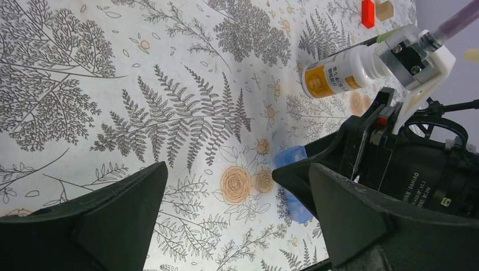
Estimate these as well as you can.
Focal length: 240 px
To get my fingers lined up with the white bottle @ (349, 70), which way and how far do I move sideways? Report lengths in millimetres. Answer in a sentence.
It's 130mm right.
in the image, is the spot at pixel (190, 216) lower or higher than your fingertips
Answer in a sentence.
The spot at pixel (190, 216) is lower in the image.
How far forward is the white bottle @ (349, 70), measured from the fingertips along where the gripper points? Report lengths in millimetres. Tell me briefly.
160mm from the fingertips.
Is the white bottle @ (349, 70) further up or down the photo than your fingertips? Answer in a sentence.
The white bottle @ (349, 70) is further up in the photo.
